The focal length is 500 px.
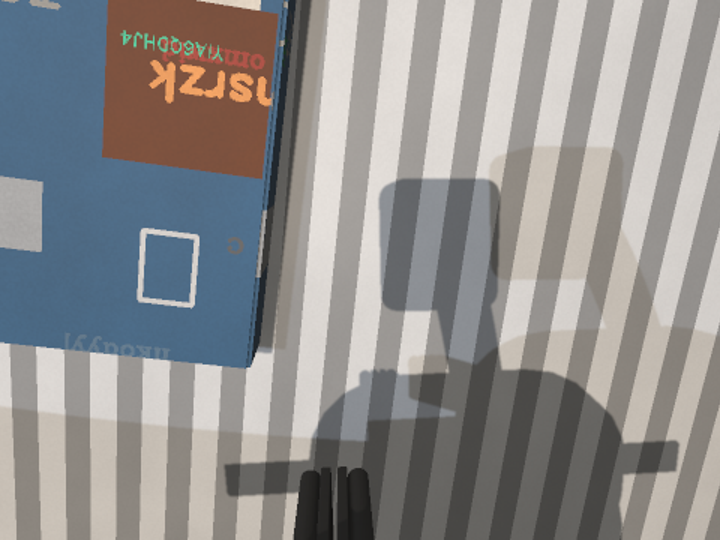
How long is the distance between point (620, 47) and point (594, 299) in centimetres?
7.1

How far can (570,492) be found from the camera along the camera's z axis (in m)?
0.166

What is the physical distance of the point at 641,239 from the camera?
14.9 cm

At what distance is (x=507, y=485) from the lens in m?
0.164

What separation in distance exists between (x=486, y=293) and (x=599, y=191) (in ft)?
0.142

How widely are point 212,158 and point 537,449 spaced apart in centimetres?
13.2

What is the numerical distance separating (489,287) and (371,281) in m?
0.035

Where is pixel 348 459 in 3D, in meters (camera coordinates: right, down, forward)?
(-0.004, 0.060, 0.158)

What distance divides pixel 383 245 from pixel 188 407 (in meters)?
0.076

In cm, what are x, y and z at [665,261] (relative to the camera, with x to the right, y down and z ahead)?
(9.1, -0.2, 15.1)

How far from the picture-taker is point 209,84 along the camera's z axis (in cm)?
11.4

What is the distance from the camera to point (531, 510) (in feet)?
0.546

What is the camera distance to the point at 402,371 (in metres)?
0.153

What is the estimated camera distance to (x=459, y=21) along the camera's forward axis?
0.133 metres

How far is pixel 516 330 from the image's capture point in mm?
153

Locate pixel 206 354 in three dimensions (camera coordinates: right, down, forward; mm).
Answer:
(-39, 21, 127)

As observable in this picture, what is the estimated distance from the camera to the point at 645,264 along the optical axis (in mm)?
151
